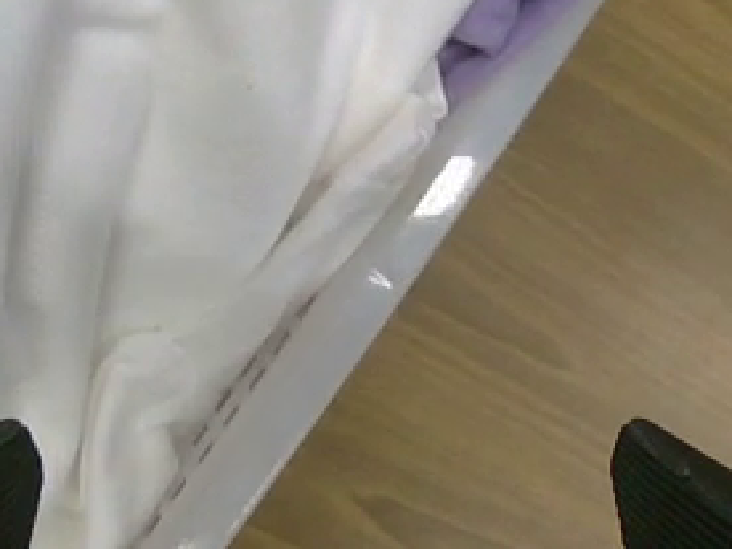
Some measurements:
| distance from camera to the spot at pixel <224, 412> | 24.2 centimeters |
| extra camera distance the spot at pixel <186, 441> compared to the spot at pixel <316, 70> | 4.3 centimeters |
| closest between the spot at pixel <613, 160> and the spot at pixel <33, 216> | the spot at pixel <33, 216> |
| distance from camera to the spot at pixel <274, 25> | 19.7 centimeters |
| depth at the spot at pixel <59, 131> | 19.8 centimeters |
